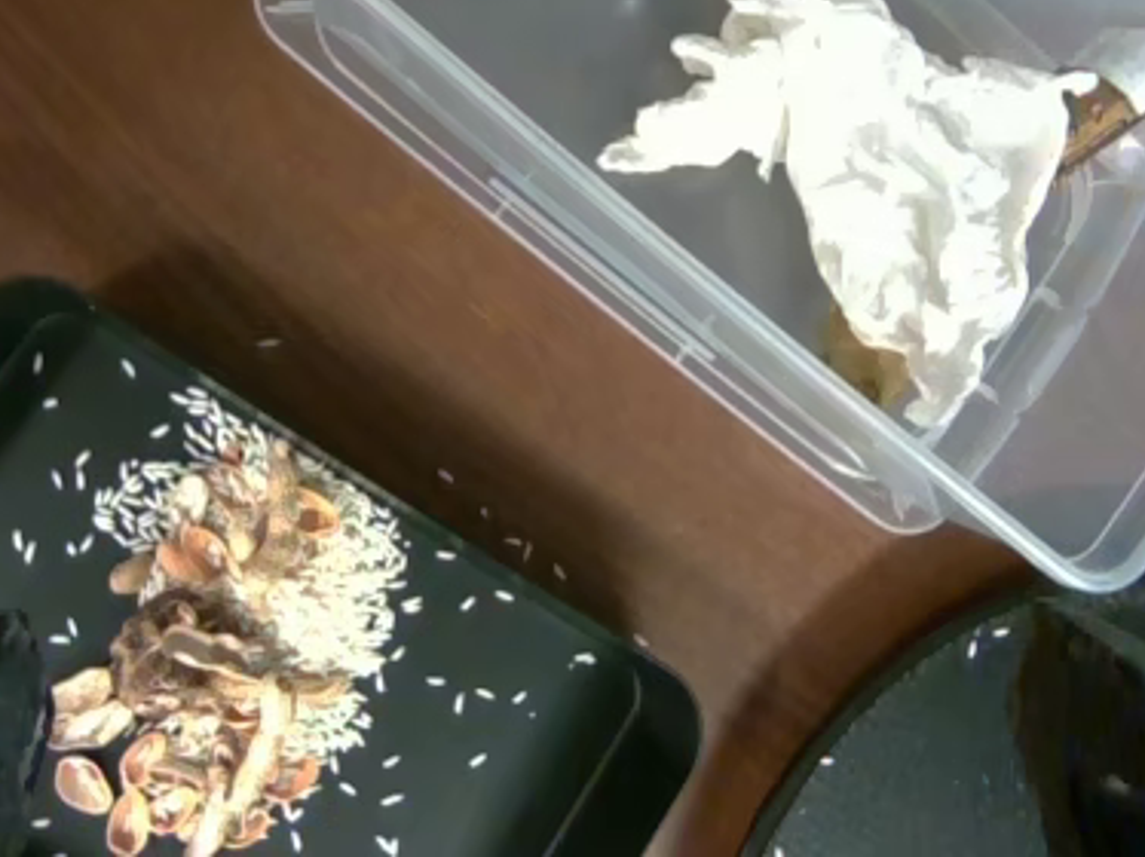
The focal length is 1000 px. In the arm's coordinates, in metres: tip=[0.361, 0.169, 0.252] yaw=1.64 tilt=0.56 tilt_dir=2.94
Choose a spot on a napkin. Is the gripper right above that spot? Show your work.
Napkin: pixel (858, 142)
Where the gripper would land: (409, 460)
Gap right in the picture ≈ 0.143 m
Gap up in the picture ≈ 0.108 m
Picture right, in the arm's axes = (cos(yaw), sin(yaw)) = (cos(1.64), sin(1.64)) = (-0.069, 0.998)
Picture up, in the arm's axes = (-sin(yaw), cos(yaw)) = (-0.998, -0.069)
Move = gap right × picture right + gap up × picture up = 0.143 × (-0.069, 0.998) + 0.108 × (-0.998, -0.069) = (-0.118, 0.135) m
New position = tip + move = (0.361, 0.169) + (-0.118, 0.135) = (0.243, 0.304) m
Length of the move = √((-0.118)² + 0.135²) = 0.179 m
Lined up (within 0.02 m)? 0.179 ≥ 0.02, so no
